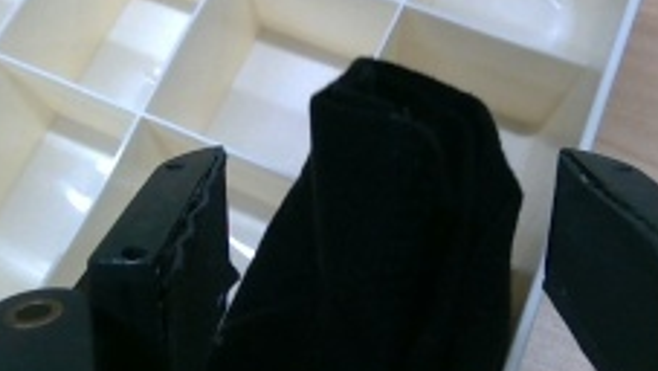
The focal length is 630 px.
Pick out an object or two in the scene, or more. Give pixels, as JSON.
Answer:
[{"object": "folded black cloth", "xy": [389, 242]}]

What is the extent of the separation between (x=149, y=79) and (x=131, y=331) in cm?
18.3

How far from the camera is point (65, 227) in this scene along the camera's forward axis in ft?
0.736

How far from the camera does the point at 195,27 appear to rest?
0.190 m

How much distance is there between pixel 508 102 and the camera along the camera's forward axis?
0.213 m

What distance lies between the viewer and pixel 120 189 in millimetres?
184

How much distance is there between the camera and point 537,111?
0.211 metres

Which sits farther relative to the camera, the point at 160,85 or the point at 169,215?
the point at 160,85

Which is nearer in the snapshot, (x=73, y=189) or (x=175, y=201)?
(x=175, y=201)

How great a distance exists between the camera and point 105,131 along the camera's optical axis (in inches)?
9.09

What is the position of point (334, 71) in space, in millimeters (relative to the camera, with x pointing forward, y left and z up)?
(232, -2, 43)

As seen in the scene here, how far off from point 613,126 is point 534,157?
3.4cm

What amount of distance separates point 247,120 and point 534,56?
103 millimetres

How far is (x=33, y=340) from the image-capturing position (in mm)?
64

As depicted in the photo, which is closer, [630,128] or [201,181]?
[201,181]

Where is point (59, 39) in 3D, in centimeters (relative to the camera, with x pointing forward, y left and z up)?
(22.0, 9.5, 5.2)

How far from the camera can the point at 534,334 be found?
0.205 metres

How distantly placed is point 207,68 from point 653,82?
160 millimetres
